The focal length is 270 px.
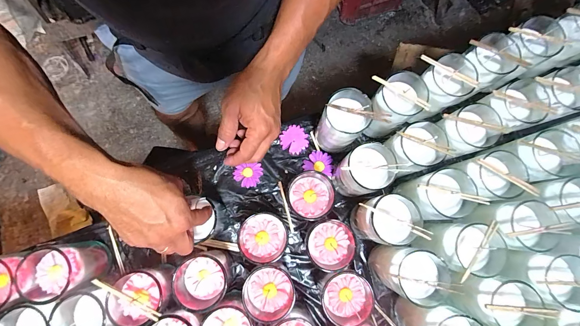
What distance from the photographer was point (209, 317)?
0.376m

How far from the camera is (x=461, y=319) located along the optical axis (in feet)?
1.173

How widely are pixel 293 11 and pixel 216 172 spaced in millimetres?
286

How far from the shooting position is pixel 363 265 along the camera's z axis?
0.464 metres

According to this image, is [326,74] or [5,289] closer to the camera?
[5,289]

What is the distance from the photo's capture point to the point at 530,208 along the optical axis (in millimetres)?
387

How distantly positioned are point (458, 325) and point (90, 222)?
127.9 cm

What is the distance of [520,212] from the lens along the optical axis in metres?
0.397

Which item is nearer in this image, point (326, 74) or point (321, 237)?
point (321, 237)

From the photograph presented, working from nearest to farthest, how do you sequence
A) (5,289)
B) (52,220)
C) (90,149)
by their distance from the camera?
(90,149) → (5,289) → (52,220)

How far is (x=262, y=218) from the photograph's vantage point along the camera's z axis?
0.406 m

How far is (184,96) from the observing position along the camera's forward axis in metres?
0.611

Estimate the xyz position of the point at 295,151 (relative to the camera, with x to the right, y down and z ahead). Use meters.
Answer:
(0.009, -0.021, 0.488)

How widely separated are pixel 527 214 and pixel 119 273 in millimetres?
632

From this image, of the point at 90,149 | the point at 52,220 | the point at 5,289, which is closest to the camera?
the point at 90,149

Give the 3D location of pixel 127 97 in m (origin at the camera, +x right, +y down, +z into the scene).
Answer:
(-0.755, -0.302, 1.265)

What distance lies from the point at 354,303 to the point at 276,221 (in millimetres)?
159

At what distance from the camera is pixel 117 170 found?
0.907 feet

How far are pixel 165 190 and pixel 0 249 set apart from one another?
133.9 centimetres

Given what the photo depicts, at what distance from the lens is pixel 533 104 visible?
40.5 centimetres

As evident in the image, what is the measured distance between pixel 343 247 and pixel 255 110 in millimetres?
234

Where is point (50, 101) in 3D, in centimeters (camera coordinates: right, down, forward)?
(-25.0, -6.4, 28.5)

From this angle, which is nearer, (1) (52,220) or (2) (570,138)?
(2) (570,138)
